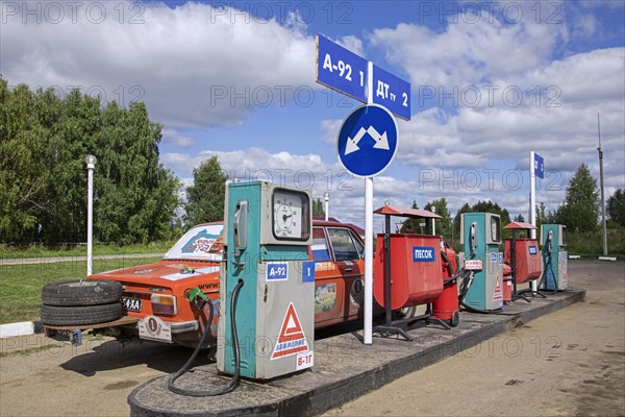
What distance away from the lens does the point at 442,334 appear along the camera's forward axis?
738 cm

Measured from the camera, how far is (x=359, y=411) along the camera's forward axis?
15.5ft

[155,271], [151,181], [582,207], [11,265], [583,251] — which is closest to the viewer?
[155,271]

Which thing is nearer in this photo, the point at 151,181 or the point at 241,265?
the point at 241,265

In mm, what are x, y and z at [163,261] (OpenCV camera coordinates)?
(-2002, 704, 7148)

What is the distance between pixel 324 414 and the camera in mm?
4594

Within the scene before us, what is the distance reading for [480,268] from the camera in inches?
352

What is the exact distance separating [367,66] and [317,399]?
4.17m

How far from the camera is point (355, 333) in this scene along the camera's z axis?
7.26m

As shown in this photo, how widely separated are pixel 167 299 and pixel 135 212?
4050cm

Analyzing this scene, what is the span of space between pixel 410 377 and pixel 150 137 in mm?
41412

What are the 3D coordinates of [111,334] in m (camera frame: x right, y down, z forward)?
(-2.25, 1.41, 6.00)

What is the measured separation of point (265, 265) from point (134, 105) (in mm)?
43448

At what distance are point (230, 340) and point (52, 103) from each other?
44.9 metres

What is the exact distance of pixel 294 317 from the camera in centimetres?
490

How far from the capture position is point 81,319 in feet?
17.8

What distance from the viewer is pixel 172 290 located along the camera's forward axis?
5.52 metres

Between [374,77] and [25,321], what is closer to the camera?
[374,77]

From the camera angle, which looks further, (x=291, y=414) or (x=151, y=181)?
(x=151, y=181)

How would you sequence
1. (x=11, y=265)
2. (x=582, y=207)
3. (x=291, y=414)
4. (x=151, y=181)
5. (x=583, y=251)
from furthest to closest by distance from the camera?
(x=582, y=207), (x=151, y=181), (x=583, y=251), (x=11, y=265), (x=291, y=414)

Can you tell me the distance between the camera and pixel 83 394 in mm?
5320

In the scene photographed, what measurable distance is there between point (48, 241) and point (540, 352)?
135 feet

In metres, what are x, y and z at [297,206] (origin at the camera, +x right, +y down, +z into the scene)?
(-0.14, -0.01, 5.03)
